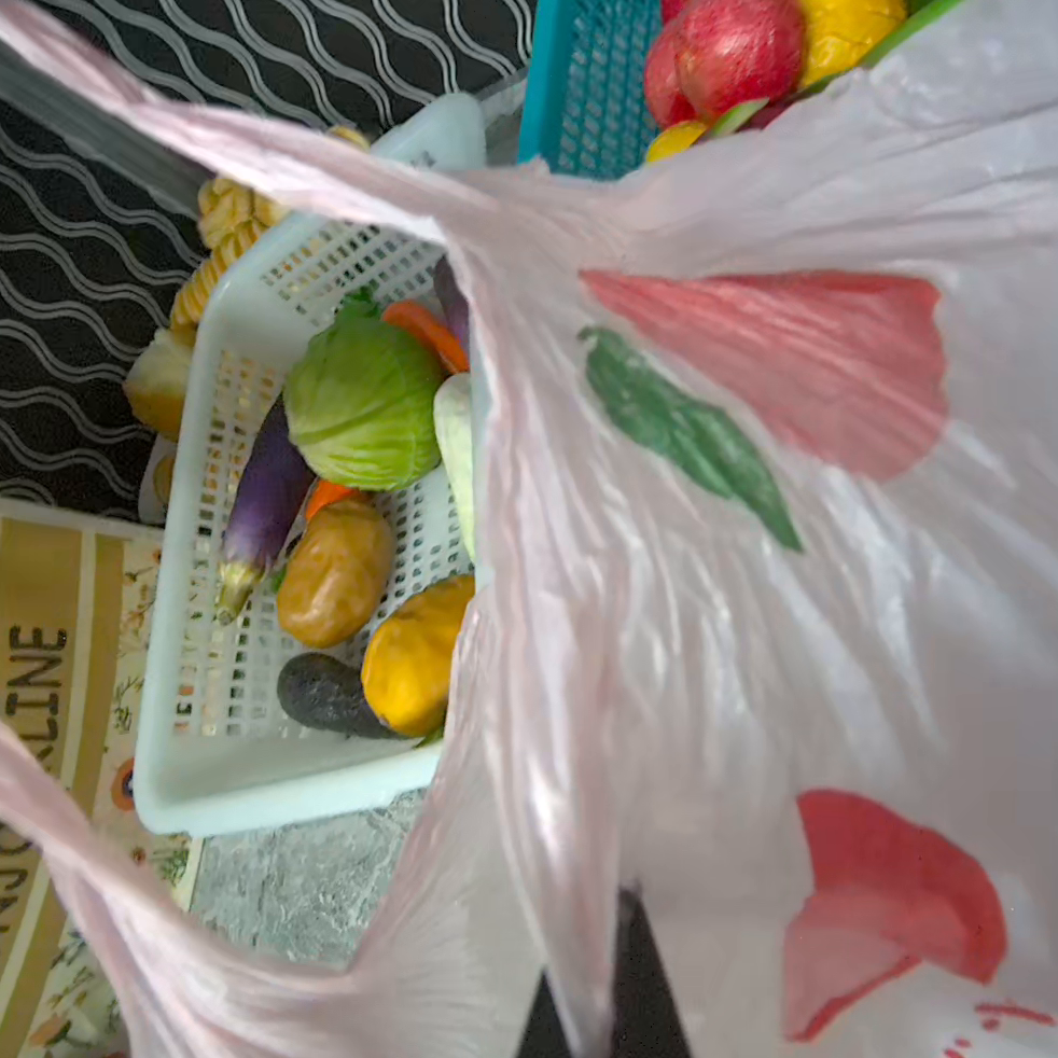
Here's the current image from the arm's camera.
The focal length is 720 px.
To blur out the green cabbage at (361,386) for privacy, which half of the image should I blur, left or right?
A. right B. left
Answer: B
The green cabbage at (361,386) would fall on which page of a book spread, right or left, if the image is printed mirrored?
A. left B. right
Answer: B
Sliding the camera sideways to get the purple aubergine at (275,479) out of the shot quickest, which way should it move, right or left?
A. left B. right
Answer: B
